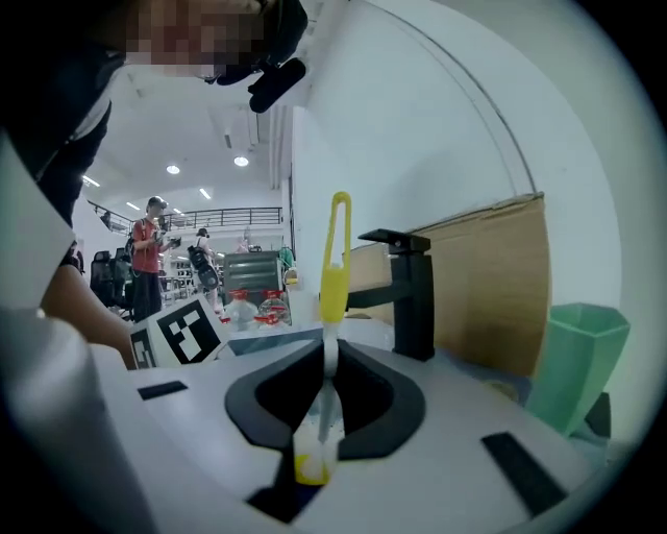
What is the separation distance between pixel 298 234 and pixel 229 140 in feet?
13.17

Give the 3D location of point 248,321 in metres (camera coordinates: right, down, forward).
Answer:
(-0.620, 0.421, 1.006)

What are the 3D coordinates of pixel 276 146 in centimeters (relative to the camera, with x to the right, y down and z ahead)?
(-158.3, -318.1, 354.7)

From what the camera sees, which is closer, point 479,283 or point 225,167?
point 479,283

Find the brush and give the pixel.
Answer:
(334, 266)

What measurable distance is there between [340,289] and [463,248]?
0.22 metres

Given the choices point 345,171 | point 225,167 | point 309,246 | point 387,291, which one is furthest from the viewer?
point 225,167

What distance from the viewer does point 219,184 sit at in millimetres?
4369

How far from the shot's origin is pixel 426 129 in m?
0.24

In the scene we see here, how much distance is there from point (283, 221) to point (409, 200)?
5.24m

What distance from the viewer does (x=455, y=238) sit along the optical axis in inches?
8.14

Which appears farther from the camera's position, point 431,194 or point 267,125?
point 267,125

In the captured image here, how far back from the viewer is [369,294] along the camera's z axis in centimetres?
16.0

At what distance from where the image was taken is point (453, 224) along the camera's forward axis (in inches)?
8.22

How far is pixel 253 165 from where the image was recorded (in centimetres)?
452.3

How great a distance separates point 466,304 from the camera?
0.623 feet

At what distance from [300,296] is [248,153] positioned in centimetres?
520.7

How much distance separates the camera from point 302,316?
1128 millimetres
